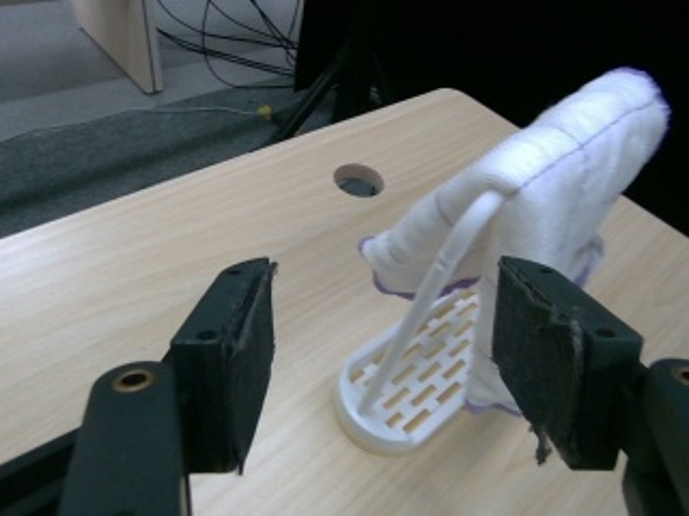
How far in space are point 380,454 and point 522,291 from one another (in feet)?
0.73

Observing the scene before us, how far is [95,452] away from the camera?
57mm

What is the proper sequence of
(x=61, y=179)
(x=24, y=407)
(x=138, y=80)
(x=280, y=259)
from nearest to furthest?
1. (x=24, y=407)
2. (x=280, y=259)
3. (x=61, y=179)
4. (x=138, y=80)

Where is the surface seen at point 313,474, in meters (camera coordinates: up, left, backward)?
(-0.123, 0.018, -0.265)

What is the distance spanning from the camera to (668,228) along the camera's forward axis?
0.49 metres

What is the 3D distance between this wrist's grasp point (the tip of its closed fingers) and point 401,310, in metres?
0.24

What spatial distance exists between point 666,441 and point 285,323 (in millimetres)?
287

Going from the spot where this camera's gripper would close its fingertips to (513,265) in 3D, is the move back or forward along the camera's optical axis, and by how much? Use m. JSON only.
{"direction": "back", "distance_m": 0.019}

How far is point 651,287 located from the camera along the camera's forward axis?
1.385 feet

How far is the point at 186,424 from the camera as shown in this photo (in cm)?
7.6

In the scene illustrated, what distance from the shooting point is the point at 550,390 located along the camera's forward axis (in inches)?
2.92

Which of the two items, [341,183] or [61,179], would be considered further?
[61,179]

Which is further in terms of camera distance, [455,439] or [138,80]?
[138,80]

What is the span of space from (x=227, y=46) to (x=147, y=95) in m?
0.47

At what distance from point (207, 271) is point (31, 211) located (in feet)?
3.38

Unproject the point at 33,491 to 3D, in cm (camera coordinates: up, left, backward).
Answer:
(-3.3, 4.3, -6.5)

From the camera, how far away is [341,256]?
1.245 feet

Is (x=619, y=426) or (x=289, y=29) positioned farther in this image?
(x=289, y=29)

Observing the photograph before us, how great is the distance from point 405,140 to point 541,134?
0.36 metres

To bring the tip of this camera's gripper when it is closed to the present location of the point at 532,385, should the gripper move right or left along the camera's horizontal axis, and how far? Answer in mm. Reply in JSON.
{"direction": "right", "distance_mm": 22}

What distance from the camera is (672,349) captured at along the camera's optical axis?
37.6 cm

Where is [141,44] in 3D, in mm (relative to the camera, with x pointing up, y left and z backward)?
(668, 634, -1453)

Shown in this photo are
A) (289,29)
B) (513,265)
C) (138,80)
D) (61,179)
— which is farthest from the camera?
(289,29)

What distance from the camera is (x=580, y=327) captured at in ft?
0.23

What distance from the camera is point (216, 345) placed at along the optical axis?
0.07m

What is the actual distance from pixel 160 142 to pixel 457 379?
4.305 feet

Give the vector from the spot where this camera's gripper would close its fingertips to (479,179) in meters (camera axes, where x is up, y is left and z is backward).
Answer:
(0.034, -0.034, -0.041)
